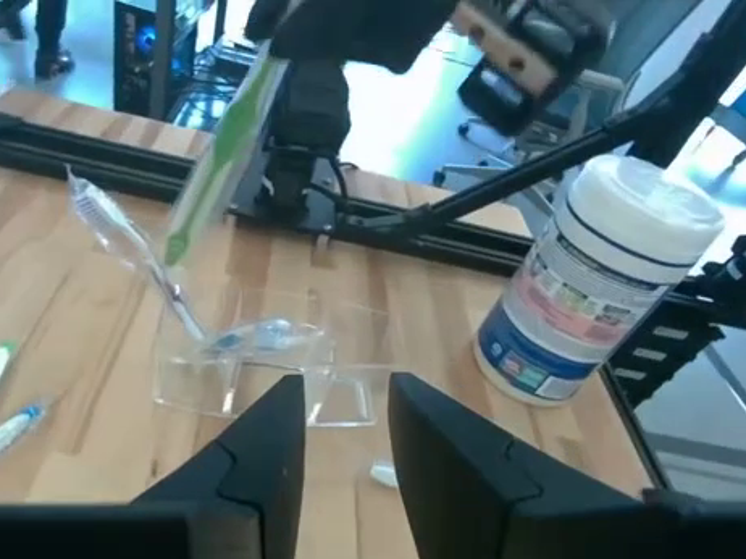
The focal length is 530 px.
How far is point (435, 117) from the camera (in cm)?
325.6
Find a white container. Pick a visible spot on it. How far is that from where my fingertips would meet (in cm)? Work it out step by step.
Where the fingertips would meet: pixel (352, 387), depth ≈ 11.0 cm
White container: pixel (635, 225), depth ≈ 36.7 cm
Ahead = object depth - fingertip depth = 36.7 - 11.0 = 25.7 cm
Right of the fingertips ≈ 22.5 cm
Down from the fingertips ≈ -6.9 cm
Distance = √(ahead² + right² + down²) = √(25.7² + 22.5² + (-6.9)²) = 34.8 cm
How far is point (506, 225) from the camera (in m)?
0.714
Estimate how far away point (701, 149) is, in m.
3.818
